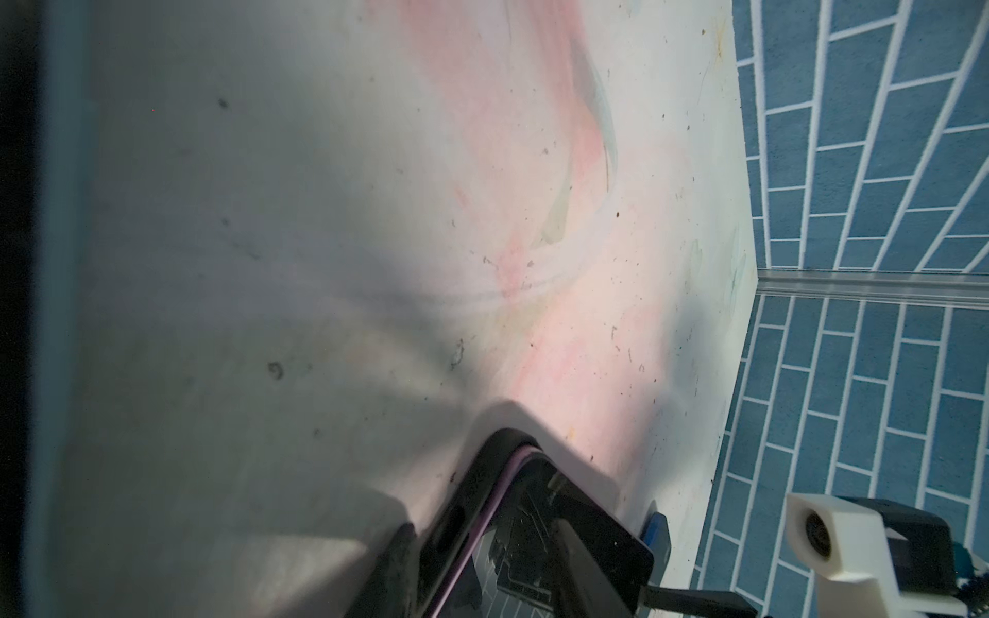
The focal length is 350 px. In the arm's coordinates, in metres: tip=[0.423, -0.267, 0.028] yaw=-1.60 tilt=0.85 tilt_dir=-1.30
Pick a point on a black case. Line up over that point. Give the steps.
Black case: pixel (471, 497)
Going straight down, the gripper lands at: (460, 525)
Error right in the picture ≈ 0.009 m
Error up in the picture ≈ 0.002 m
Picture right, in the arm's axes = (cos(yaw), sin(yaw)) = (cos(-1.60), sin(-1.60)) = (-0.029, -1.000)
Picture up, in the arm's axes = (-sin(yaw), cos(yaw)) = (1.000, -0.029)
Move = error right * picture right + error up * picture up = 0.009 * (-0.029, -1.000) + 0.002 * (1.000, -0.029) = (0.002, -0.009) m
Target = tip + move = (0.423, -0.267) + (0.002, -0.009) = (0.425, -0.276) m
Distance to move = sqrt(0.002^2 + (-0.009)^2) = 0.009 m
Lined up before the move (within 0.02 m)? 0.009 < 0.02, so yes
